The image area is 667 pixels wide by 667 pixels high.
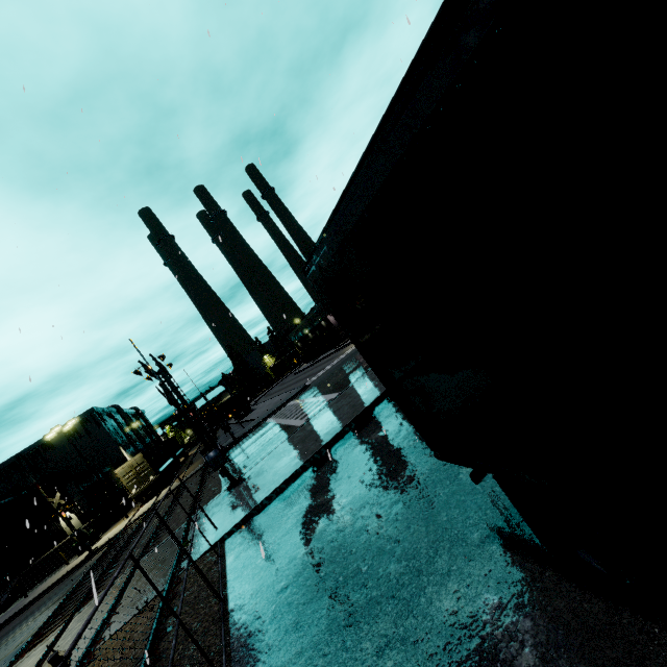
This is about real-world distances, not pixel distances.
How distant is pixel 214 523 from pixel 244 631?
5410 mm

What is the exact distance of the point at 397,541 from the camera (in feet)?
16.8

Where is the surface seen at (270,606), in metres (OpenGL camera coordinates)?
(-0.98, -4.23, -5.17)

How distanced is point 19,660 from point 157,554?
5.64 m

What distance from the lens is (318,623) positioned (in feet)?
14.3

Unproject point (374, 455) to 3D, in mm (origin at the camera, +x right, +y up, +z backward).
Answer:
(1046, -3112, -8477)

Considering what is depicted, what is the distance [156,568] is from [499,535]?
10.8 metres

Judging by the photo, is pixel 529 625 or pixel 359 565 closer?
pixel 529 625

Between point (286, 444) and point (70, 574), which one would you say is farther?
point (70, 574)

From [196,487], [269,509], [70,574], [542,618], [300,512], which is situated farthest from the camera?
[70,574]

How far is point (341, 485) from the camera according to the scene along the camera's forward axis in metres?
8.22

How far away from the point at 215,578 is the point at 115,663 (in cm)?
219

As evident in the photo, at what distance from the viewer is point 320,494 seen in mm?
8359

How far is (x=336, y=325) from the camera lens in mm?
54844

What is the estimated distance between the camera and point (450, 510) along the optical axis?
4.98 meters

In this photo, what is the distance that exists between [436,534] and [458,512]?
445 millimetres

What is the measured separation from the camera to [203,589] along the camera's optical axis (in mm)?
6980

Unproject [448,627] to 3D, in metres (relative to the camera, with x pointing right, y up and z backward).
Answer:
(1.20, -3.06, -3.46)

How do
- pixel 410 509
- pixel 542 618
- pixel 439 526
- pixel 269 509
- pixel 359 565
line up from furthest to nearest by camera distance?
1. pixel 269 509
2. pixel 410 509
3. pixel 359 565
4. pixel 439 526
5. pixel 542 618

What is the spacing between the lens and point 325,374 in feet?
104

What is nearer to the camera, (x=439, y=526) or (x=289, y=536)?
(x=439, y=526)

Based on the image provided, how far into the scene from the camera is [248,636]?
4871mm

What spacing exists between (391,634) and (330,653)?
0.73m
